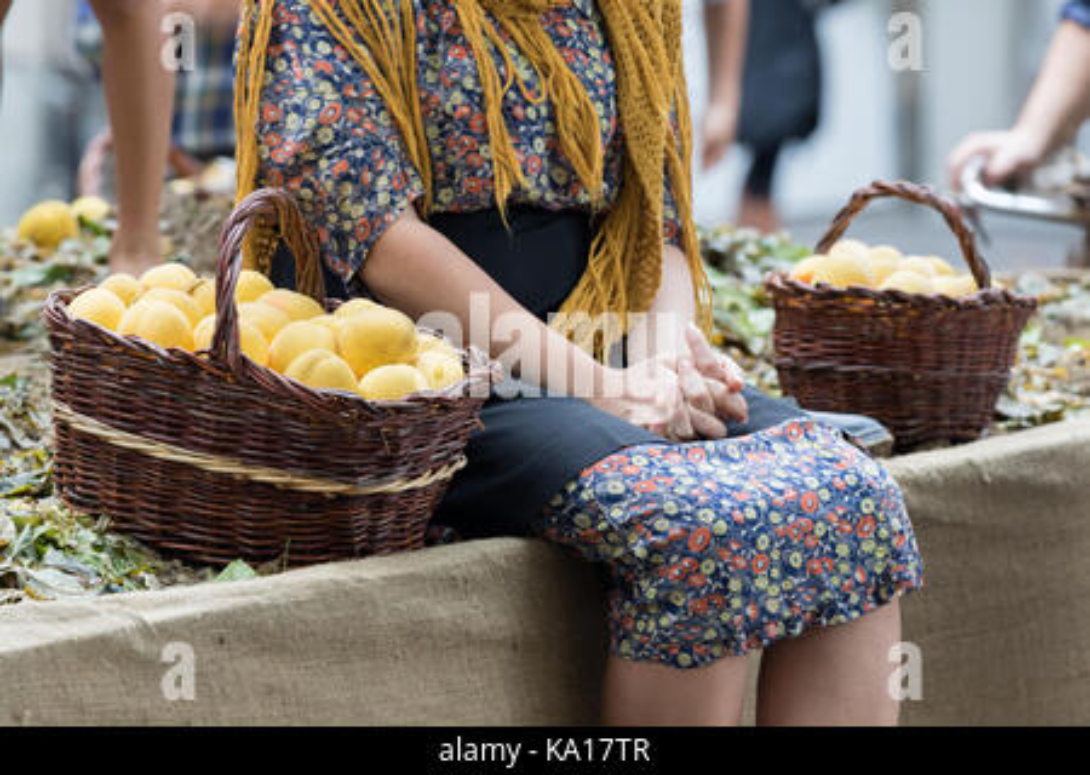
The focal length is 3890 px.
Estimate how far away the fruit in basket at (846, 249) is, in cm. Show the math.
Edges: (830, 247), (869, 250)
True size ~ 4.4 cm
Size in the image = sqrt((869 - 830)**2 + (250 - 247)**2) = 39 px
Depth = focal length * true size / size in the image = 3890 * 4.4 / 39 = 438.9 cm
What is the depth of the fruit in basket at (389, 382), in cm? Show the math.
Edges: (357, 385), (427, 381)
True size ~ 6.6 cm
Size in the image = sqrt((427 - 357)**2 + (385 - 381)**2) = 70 px
Depth = focal length * true size / size in the image = 3890 * 6.6 / 70 = 366.8 cm
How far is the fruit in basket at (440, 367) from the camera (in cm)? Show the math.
Edges: (416, 368), (463, 368)
True size ~ 4.5 cm
Size in the image = 463 - 416 = 47 px
Depth = focal length * true size / size in the image = 3890 * 4.5 / 47 = 372.4 cm
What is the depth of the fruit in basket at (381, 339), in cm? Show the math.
Edges: (336, 339), (418, 339)
True size ~ 7.8 cm
Size in the image = 418 - 336 = 82 px
Depth = focal length * true size / size in the image = 3890 * 7.8 / 82 = 370.0 cm
